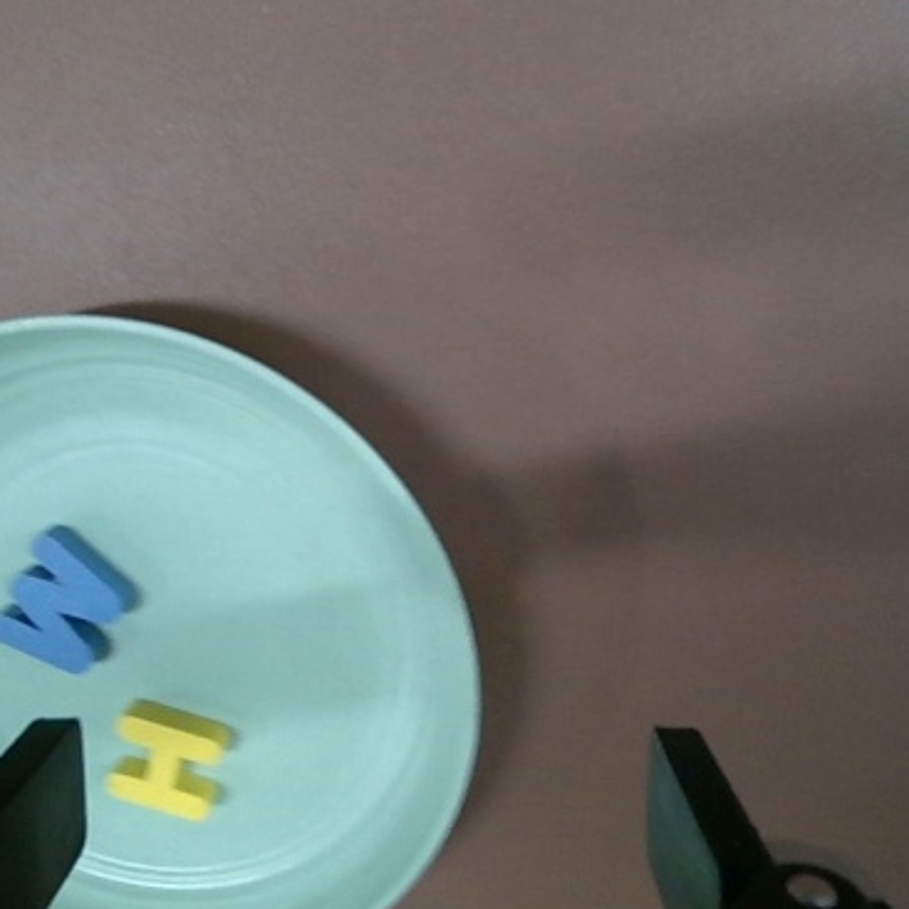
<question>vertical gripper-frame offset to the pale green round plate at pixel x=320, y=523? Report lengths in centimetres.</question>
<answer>up by 2.3 cm</answer>
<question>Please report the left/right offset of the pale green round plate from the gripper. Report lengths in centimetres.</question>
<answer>left by 1.9 cm</answer>
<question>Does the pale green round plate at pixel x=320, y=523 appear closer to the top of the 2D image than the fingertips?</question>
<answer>yes</answer>
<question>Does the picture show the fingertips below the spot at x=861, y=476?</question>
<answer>yes</answer>
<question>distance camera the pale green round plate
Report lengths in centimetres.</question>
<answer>26.3 cm</answer>
